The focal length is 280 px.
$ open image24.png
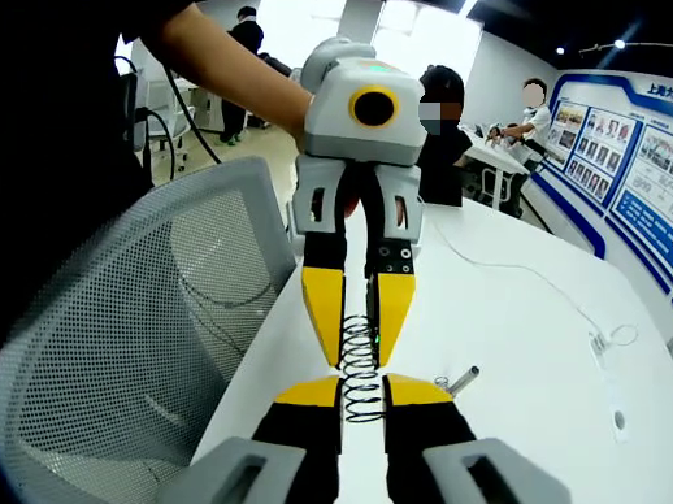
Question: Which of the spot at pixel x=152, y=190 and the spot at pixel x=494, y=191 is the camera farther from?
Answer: The spot at pixel x=494, y=191

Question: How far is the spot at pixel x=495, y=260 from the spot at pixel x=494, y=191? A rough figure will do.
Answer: Roughly 180 cm

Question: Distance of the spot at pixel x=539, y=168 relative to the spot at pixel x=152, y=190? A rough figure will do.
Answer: Roughly 469 cm

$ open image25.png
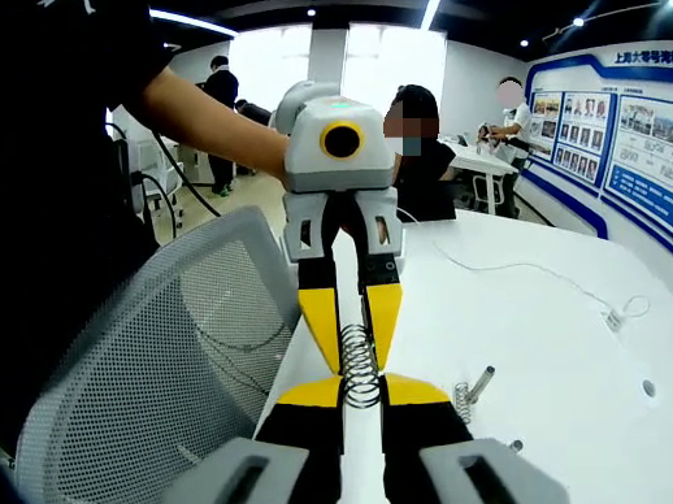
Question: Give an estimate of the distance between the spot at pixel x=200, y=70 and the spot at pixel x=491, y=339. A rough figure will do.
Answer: Roughly 625 cm

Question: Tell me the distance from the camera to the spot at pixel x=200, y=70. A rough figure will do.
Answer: Roughly 421 cm

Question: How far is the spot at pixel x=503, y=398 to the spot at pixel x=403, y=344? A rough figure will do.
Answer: Roughly 15 cm

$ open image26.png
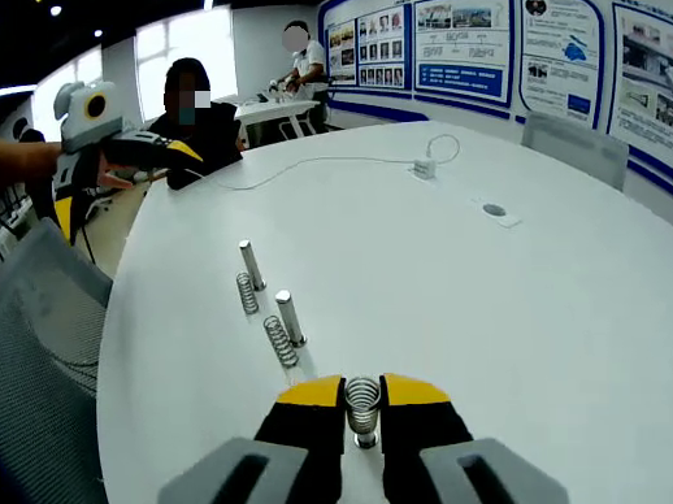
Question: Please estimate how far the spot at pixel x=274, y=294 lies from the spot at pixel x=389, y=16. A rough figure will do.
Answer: Roughly 347 cm

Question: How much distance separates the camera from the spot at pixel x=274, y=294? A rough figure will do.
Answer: Roughly 28 cm

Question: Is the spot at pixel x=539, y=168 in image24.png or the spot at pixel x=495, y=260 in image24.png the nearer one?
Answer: The spot at pixel x=495, y=260 in image24.png

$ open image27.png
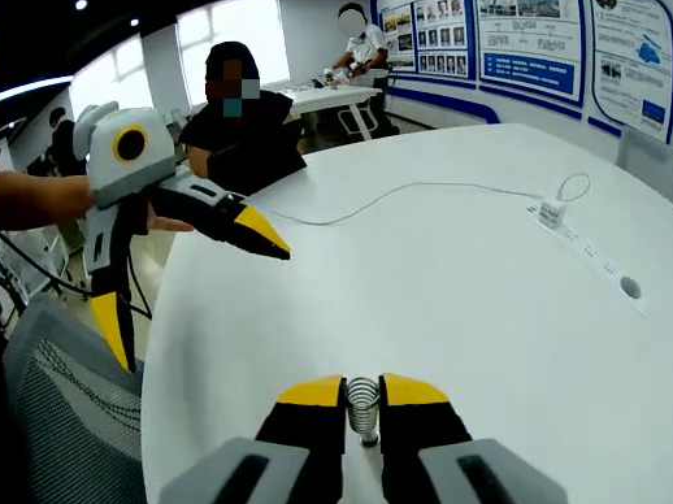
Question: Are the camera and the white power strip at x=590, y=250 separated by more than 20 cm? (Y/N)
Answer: Y

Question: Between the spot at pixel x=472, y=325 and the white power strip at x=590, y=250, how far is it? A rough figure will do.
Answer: Roughly 24 cm

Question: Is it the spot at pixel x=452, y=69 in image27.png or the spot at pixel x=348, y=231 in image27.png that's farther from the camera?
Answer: The spot at pixel x=452, y=69 in image27.png

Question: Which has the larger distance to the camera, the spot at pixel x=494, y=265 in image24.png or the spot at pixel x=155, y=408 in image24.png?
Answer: The spot at pixel x=494, y=265 in image24.png

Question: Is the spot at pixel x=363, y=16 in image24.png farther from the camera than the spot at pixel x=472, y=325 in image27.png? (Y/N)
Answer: Y

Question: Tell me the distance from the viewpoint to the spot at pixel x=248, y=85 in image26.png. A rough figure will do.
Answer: Roughly 377 cm

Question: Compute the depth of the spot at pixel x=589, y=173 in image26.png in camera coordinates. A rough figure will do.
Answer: Roughly 59 cm

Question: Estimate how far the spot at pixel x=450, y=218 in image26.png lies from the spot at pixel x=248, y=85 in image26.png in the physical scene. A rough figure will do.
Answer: Roughly 464 cm

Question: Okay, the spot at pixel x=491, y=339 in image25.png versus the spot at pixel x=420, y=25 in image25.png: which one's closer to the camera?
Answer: The spot at pixel x=491, y=339 in image25.png

